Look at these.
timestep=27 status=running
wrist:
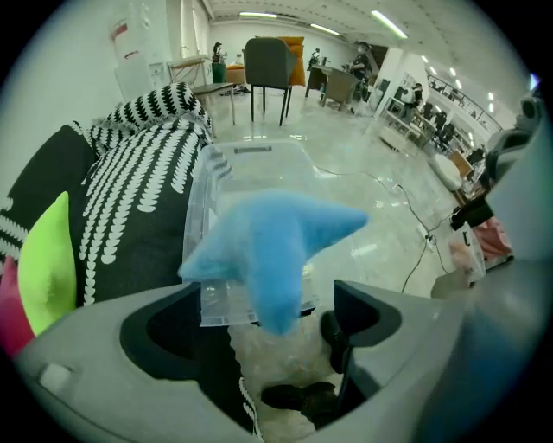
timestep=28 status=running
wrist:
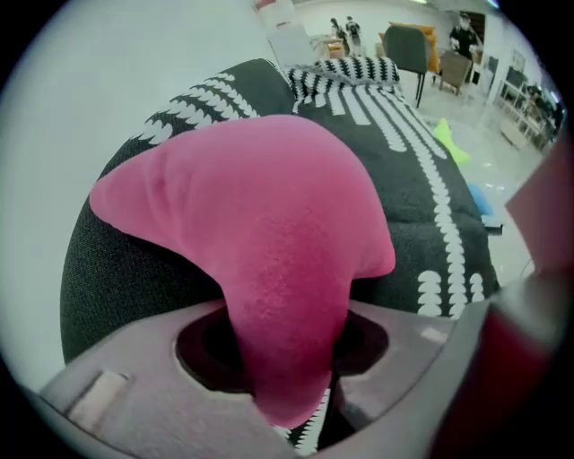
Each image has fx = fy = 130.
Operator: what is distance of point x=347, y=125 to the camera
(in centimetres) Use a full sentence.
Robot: Relative to the camera, point x=347, y=125 sits at a depth of 34.4 cm.
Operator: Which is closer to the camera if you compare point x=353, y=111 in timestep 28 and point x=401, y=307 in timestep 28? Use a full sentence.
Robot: Comparing point x=353, y=111 in timestep 28 and point x=401, y=307 in timestep 28, the smaller distance from the camera belongs to point x=401, y=307 in timestep 28.
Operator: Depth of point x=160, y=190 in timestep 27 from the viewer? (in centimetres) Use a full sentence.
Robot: Seen from the camera, point x=160, y=190 in timestep 27 lies at a depth of 25.9 cm.
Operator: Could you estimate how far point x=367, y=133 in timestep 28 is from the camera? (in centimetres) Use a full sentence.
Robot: The estimated depth of point x=367, y=133 in timestep 28 from the camera is 30.7 cm.
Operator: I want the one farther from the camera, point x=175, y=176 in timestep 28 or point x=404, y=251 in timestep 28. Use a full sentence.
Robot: Of point x=175, y=176 in timestep 28 and point x=404, y=251 in timestep 28, the more distant from the viewpoint is point x=404, y=251 in timestep 28.
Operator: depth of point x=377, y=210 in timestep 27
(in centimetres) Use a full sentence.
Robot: The camera is separated from point x=377, y=210 in timestep 27 by 82.8 cm.
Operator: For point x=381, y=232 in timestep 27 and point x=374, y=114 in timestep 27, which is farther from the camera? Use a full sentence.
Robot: Comparing how far point x=381, y=232 in timestep 27 and point x=374, y=114 in timestep 27 are from the camera, the farther is point x=374, y=114 in timestep 27.
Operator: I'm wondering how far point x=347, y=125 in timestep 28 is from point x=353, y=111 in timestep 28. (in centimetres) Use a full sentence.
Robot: Measured point to point, point x=353, y=111 in timestep 28 and point x=347, y=125 in timestep 28 are 12.2 cm apart.
